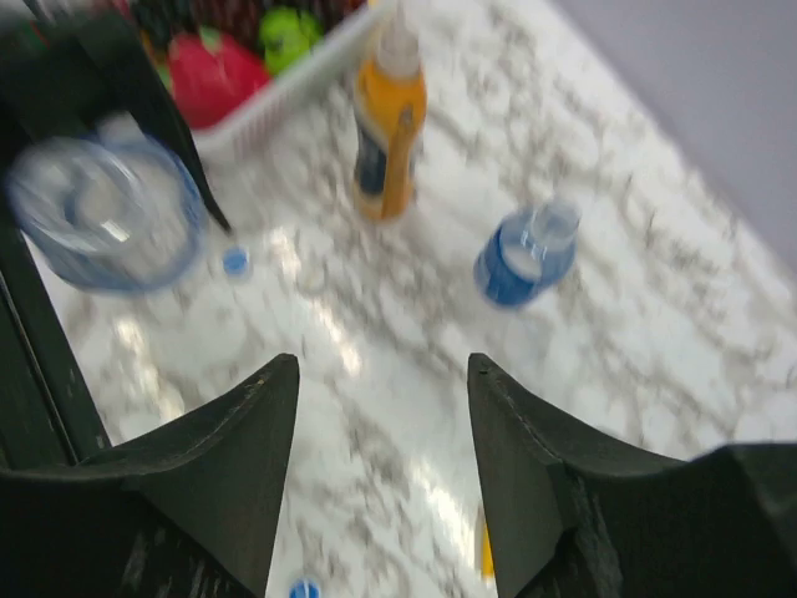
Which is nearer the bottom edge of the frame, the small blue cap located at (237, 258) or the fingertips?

the fingertips

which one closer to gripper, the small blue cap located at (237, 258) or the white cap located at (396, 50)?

white cap

